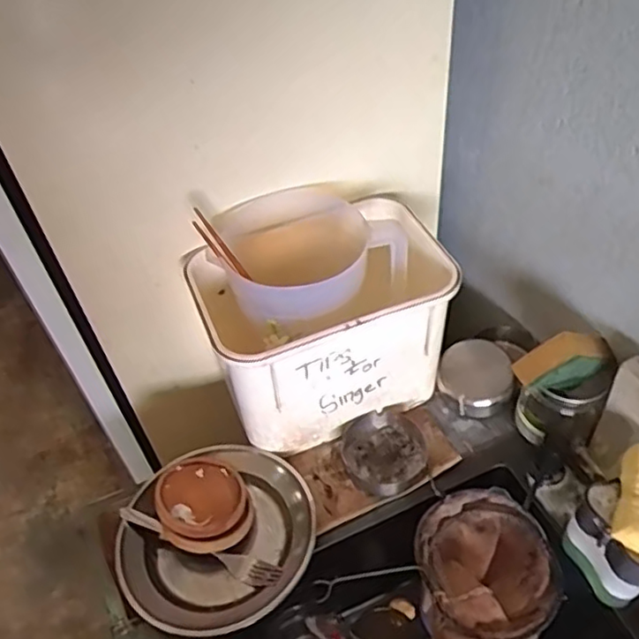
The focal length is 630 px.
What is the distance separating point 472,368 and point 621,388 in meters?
0.206

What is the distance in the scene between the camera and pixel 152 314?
2.567 ft

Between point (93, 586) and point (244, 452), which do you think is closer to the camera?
point (244, 452)

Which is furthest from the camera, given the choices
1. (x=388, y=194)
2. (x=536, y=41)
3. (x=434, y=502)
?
(x=388, y=194)

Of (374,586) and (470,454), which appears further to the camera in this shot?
(374,586)

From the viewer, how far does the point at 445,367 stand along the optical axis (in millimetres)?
830

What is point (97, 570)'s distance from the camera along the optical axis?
66.71 inches

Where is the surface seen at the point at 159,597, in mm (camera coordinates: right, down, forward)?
(-166, 288, 650)

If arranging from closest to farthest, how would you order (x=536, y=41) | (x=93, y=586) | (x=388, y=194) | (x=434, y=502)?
1. (x=536, y=41)
2. (x=434, y=502)
3. (x=388, y=194)
4. (x=93, y=586)

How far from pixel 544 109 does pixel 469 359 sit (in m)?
0.318

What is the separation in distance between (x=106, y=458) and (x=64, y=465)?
13.9 cm

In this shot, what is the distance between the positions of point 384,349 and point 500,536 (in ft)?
0.797

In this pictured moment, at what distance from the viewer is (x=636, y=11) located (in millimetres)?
525

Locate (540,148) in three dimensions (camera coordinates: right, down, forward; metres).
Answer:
(0.248, -0.191, 0.704)

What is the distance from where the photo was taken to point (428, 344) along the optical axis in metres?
0.720

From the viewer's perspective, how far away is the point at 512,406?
792 millimetres

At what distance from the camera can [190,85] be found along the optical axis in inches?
25.04

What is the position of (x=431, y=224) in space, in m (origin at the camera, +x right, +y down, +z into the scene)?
(0.156, -0.133, 0.878)

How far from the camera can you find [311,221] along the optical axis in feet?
2.493

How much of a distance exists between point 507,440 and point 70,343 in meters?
0.560

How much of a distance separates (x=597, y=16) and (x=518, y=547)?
53.3 centimetres

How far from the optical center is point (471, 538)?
690 millimetres

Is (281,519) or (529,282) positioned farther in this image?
(529,282)
